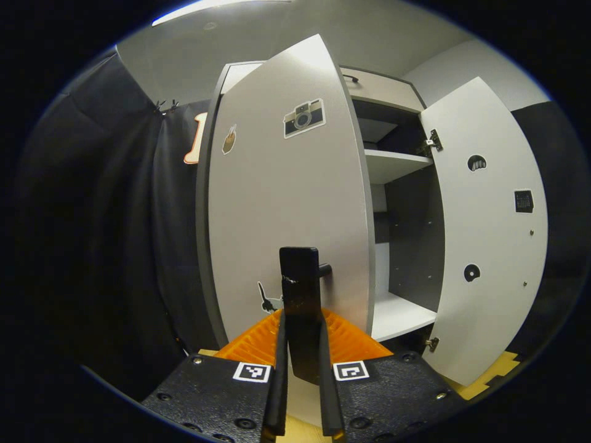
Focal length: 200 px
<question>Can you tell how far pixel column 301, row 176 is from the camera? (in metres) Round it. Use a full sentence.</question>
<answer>From the viewpoint of this photo, pixel column 301, row 176 is 0.17 m away.</answer>
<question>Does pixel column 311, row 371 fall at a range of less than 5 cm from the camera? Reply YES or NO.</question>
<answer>NO</answer>
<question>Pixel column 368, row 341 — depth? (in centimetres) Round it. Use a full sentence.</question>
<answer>Pixel column 368, row 341 lies at roughly 9 cm from the camera.</answer>
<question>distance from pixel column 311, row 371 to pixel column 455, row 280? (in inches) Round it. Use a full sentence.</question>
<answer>Pixel column 455, row 280 lies at a distance from pixel column 311, row 371 of about 15 in.</answer>
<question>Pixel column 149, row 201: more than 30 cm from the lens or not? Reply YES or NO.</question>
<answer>YES</answer>
